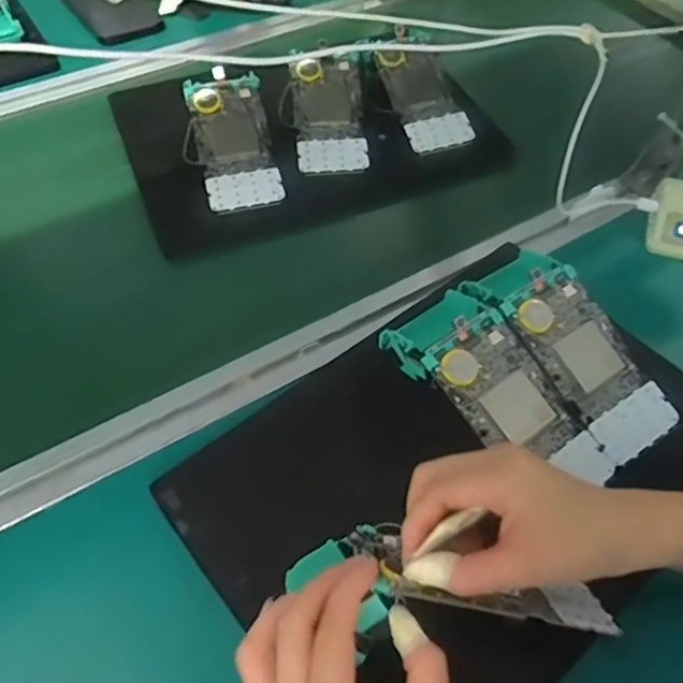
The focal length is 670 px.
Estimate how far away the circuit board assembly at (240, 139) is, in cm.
61.6
